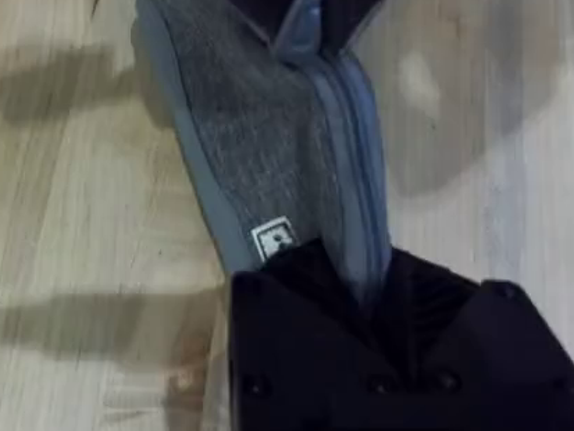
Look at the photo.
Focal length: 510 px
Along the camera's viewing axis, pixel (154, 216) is 25.0 centimetres out.
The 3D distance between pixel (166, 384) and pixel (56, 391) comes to 5.0 centimetres.
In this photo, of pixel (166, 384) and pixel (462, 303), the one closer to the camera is pixel (462, 303).
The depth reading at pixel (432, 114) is 29.8 centimetres.
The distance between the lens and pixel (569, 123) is 31.4 centimetres.
